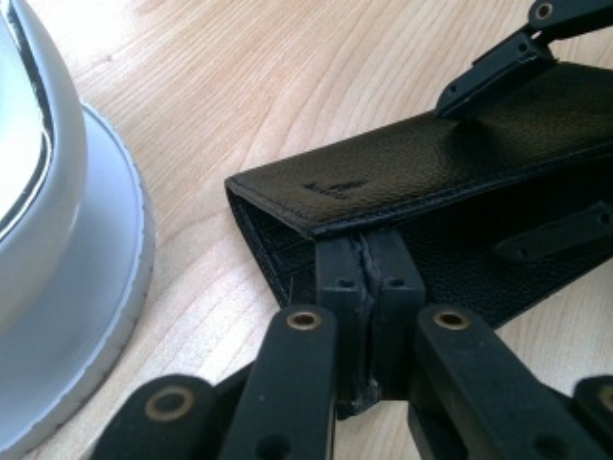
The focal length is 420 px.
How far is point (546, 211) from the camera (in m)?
0.181
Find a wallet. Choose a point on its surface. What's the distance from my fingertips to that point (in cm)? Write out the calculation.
Where the fingertips would meet: at (346, 257), depth: about 11.4 cm
Wallet: at (483, 181), depth: about 9.9 cm
Forward = object depth - fingertip depth = 9.9 - 11.4 = -1.5 cm
Right of the fingertips: about 3.2 cm
Down from the fingertips: about -1.9 cm
Total distance = sqrt(forward^2 + right^2 + down^2) = sqrt((-1.5)^2 + 3.2^2 + (-1.9)^2) = 4.0 cm
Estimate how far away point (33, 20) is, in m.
0.104
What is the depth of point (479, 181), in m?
0.099
